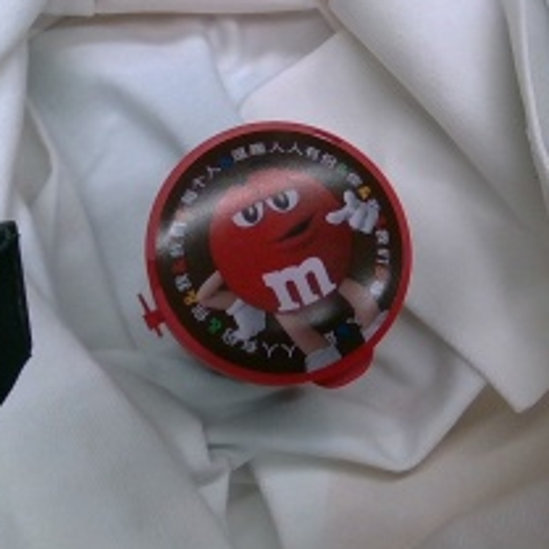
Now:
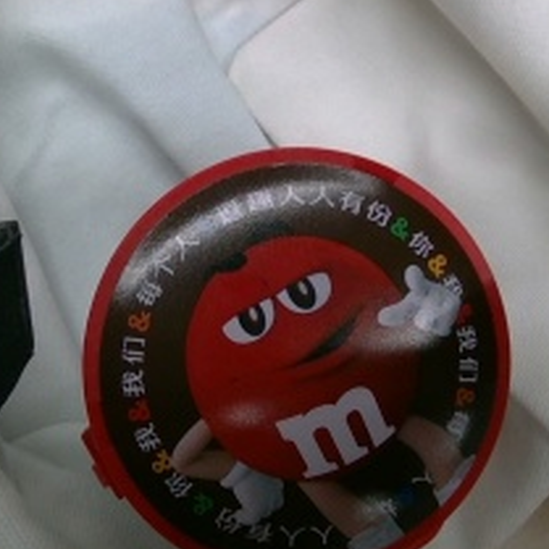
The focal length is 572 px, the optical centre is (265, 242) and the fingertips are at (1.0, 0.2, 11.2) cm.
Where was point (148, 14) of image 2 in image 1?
[184, 68]
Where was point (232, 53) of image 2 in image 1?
[242, 98]
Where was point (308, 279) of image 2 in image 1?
[285, 193]
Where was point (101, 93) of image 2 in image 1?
[147, 119]
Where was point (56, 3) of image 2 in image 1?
[119, 58]
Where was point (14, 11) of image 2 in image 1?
[89, 62]
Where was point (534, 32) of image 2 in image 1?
[448, 81]
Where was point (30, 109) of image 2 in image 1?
[94, 129]
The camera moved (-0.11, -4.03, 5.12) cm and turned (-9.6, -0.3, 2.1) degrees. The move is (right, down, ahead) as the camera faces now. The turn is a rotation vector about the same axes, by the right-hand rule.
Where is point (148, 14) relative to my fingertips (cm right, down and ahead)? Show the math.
Same point in image 1: (184, 68)
Lens distortion: small
With the camera's turn undone = (184, 68) rotated by (9.6, 0.3, -2.1) degrees = (173, -40)
Parallax in y = -40 - 14 = -54 px
Pixels from centre = -40 - 242 = -282 px
Depth = (focal length * move down - pixels from centre * move ahead) / parallax = (572 * (-4.03) - (-282) * 5.12) / (-54) = (-2305.16 - (-1443.84)) / (-54) = -861.32 / (-54) = 16.0 cm
Right of the camera = (x - centre x) * depth / focal length = (148 - 265) * 16.0 / 572 = -3.3 cm
Down from the camera = (y - centre y) * depth / focal length = (14 - 242) * 16.0 / 572 = -6.4 cm
Offset = (right, down, depth) - fingertips = (-3.3, -6.4, 16.0) - (1.0, 0.2, 11.2) = (-4.3, -6.6, 4.8) cm
Between the fingers? no
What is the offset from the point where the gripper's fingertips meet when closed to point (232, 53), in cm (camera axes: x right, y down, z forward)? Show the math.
Same point in image 1: (242, 98)
Lens distortion: small
With the camera's turn undone = (242, 98) rotated by (9.6, 0.3, -2.1) degrees = (236, -8)
Parallax in y = -8 - 53 = -61 px
Pixels from centre = -8 - 242 = -250 px
Depth = (focal length * move down - pixels from centre * move ahead) / parallax = (572 * (-4.03) - (-250) * 5.12) / (-61) = (-2305.16 - (-1280)) / (-61) = -1025.16 / (-61) = 16.8 cm
Right of the camera = (x - centre x) * depth / focal length = (232 - 265) * 16.8 / 572 = -1.0 cm
Down from the camera = (y - centre y) * depth / focal length = (53 - 242) * 16.8 / 572 = -5.6 cm
Offset = (right, down, depth) - fingertips = (-1.0, -5.6, 16.8) - (1.0, 0.2, 11.2) = (-2.0, -5.8, 5.6) cm
Between the fingers? no
